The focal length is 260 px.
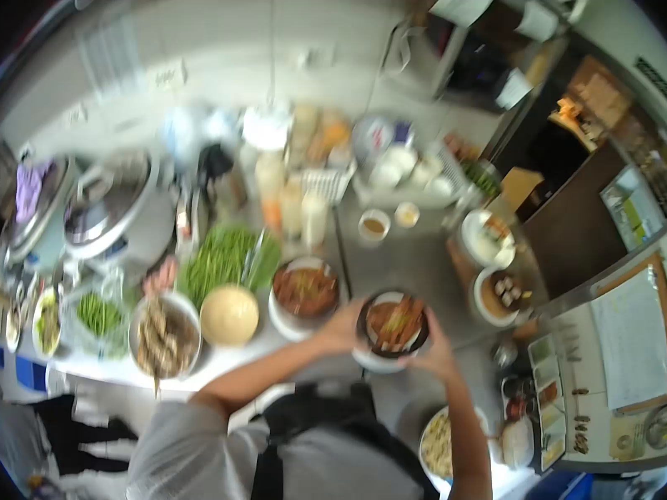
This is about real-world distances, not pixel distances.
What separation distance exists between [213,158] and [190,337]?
1.516ft

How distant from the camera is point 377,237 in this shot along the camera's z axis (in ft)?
2.47

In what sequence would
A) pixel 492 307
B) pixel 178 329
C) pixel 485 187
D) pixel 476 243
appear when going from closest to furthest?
pixel 178 329 < pixel 492 307 < pixel 476 243 < pixel 485 187

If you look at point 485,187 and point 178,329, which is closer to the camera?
point 178,329

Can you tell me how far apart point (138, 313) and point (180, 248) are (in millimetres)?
212

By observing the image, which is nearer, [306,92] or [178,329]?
[178,329]

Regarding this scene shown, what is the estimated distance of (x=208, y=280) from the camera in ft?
1.93

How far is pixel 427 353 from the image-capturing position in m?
0.45

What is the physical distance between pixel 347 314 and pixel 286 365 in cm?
14.8

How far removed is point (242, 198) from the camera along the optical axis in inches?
29.73

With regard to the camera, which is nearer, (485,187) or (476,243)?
(476,243)

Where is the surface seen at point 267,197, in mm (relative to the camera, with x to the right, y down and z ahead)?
(-166, -133, 627)

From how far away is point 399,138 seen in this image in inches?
33.27

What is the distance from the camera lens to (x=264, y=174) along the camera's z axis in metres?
0.58

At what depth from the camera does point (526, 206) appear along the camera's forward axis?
204.7 cm

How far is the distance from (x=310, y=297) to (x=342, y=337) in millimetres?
108

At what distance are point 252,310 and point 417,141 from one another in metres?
0.76

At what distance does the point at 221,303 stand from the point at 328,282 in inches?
10.62

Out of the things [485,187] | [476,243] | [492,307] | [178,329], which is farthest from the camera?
[485,187]

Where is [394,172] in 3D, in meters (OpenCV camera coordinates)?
(0.195, -0.251, 0.788)

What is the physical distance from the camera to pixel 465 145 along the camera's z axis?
0.83m

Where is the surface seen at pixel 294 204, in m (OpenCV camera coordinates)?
(-0.090, -0.107, 0.589)

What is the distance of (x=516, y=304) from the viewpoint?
2.080 ft
